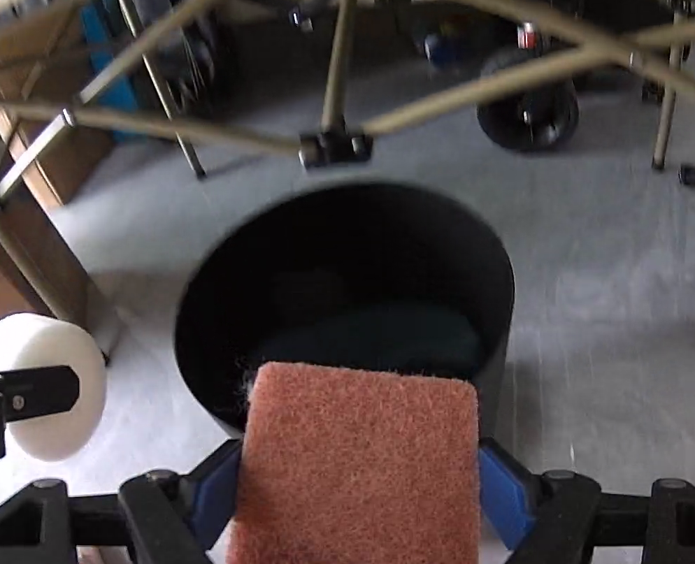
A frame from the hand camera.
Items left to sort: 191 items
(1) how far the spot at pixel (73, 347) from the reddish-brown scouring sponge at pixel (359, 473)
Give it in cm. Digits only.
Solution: 13.9
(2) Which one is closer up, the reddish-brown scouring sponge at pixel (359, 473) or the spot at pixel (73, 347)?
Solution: reddish-brown scouring sponge
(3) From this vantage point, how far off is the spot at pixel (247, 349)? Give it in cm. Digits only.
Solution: 40.6
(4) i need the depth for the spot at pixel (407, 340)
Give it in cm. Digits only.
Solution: 49.0
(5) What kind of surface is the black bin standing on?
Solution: A smooth grey floor
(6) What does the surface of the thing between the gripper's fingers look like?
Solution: It looks rough and fibrous, like a scouring pad.
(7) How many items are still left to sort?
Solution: There are 191 items left to sort.
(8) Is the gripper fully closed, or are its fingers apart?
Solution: Fingers apart, holding an object
